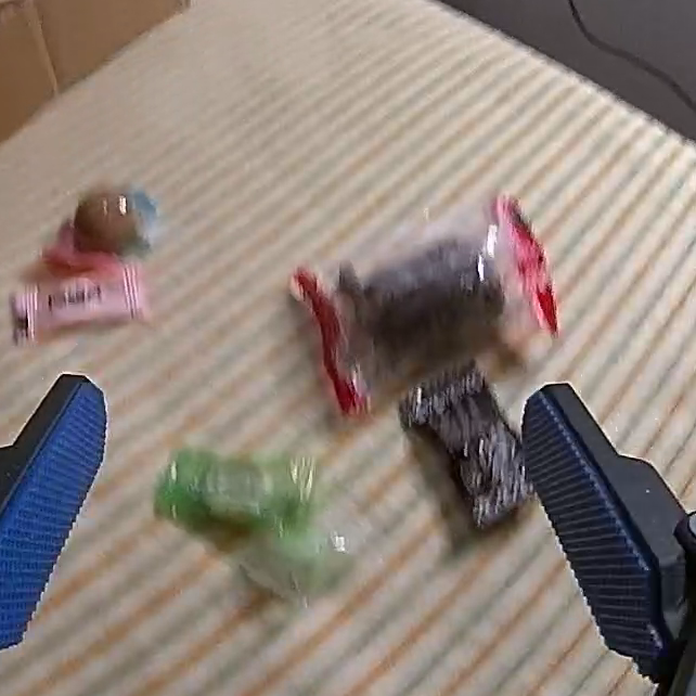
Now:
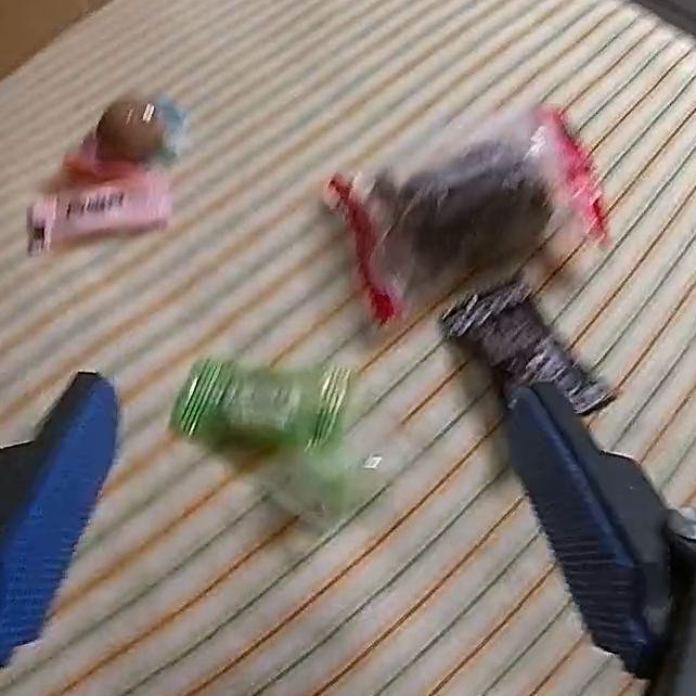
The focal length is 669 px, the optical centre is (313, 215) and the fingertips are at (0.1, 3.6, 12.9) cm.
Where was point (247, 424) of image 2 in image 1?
[223, 510]
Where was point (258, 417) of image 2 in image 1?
[234, 504]
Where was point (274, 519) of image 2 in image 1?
[251, 595]
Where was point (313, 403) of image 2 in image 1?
[284, 489]
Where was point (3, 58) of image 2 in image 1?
out of view
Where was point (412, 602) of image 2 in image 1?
[379, 664]
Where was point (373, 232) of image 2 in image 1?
[337, 326]
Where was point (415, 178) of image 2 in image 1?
[376, 274]
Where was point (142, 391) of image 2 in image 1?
[124, 479]
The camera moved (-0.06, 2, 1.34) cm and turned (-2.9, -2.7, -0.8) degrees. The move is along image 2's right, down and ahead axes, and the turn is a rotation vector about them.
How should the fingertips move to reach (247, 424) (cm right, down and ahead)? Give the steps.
Match in image 1: (223, 510)
Lens distortion: too large to triangulate
Estimated depth: about 16.8 cm
Right of the camera: about -1.7 cm
Down from the camera: about 5.5 cm
Offset = (right, down, depth) - fingertips = (-1.7, 5.5, 16.8) - (0.1, 3.6, 12.9) = (-1.8, 1.9, 3.9) cm
Is that point where the fingertips would close? no
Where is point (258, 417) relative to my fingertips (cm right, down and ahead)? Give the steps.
Match in image 1: (234, 504)
Lens distortion: too large to triangulate
Estimated depth: about 16.7 cm
Right of the camera: about -1.4 cm
Down from the camera: about 5.2 cm
Offset = (right, down, depth) - fingertips = (-1.4, 5.2, 16.7) - (0.1, 3.6, 12.9) = (-1.5, 1.6, 3.8) cm
Is that point where the fingertips would close? no
